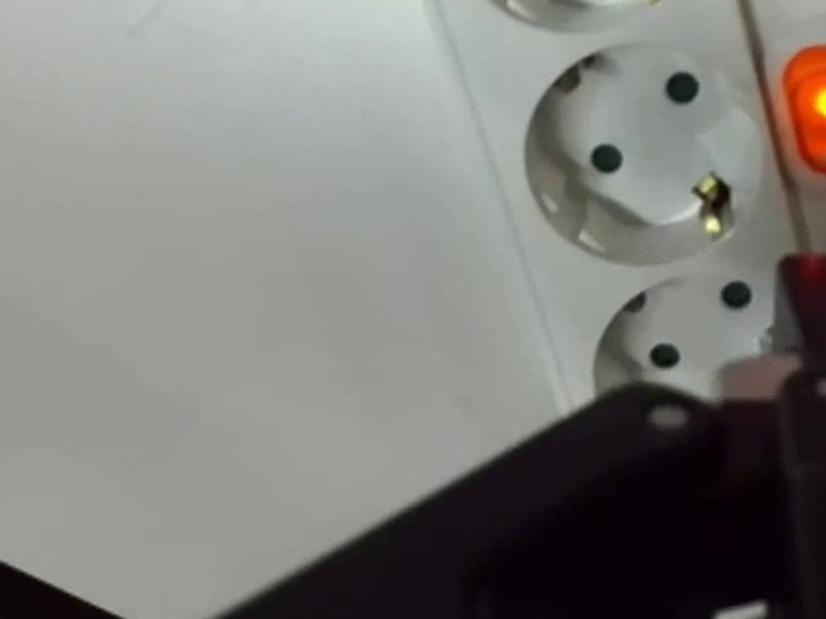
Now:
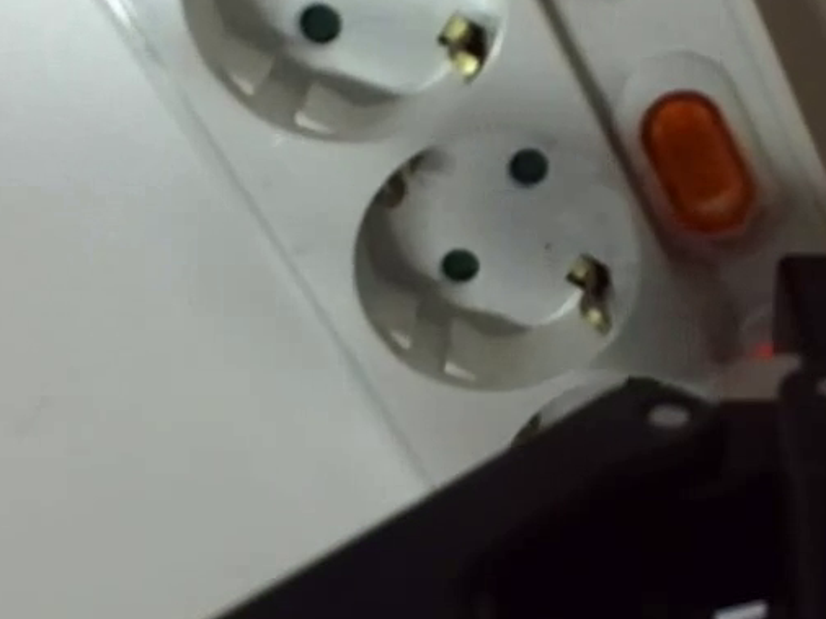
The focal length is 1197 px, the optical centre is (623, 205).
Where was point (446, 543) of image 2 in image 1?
on the gripper
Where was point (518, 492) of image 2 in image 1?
on the gripper
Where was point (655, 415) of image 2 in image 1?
on the gripper
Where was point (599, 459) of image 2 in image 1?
on the gripper
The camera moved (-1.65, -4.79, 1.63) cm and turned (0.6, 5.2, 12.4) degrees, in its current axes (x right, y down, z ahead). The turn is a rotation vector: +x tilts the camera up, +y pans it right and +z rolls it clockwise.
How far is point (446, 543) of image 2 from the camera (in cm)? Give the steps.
In image 1: it moves with the camera, so can't triangulate
Depth ≈ 10.0 cm
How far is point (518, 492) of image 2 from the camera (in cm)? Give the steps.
In image 1: it moves with the camera, so can't triangulate
Depth ≈ 10.7 cm
